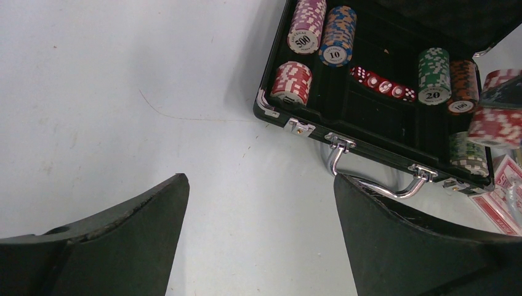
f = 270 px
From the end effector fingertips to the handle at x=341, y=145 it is 6.0 inches.
